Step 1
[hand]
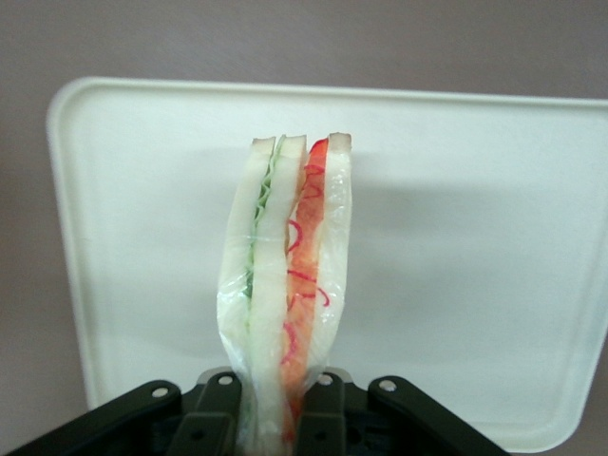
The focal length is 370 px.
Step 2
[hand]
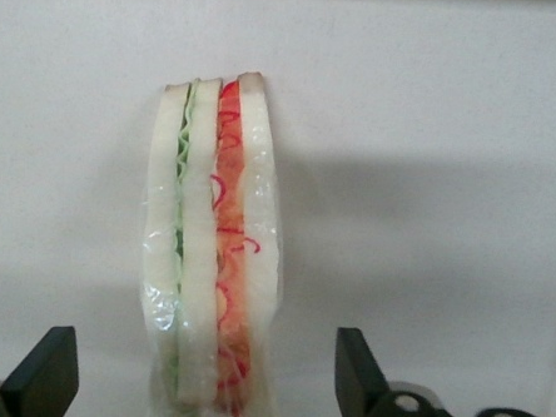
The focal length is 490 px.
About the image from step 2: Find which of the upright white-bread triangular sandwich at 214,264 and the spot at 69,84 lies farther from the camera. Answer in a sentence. It would be the spot at 69,84.
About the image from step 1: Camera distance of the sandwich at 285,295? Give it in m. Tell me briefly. Depth: 0.119 metres.
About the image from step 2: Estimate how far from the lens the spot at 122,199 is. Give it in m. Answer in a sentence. The spot at 122,199 sits about 0.236 metres away.
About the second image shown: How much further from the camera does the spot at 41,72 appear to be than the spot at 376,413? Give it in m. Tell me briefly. 0.110 metres behind.
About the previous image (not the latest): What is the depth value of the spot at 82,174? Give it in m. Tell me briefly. 0.243 metres from the camera.
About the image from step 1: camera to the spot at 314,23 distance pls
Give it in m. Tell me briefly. Depth: 0.219 metres.
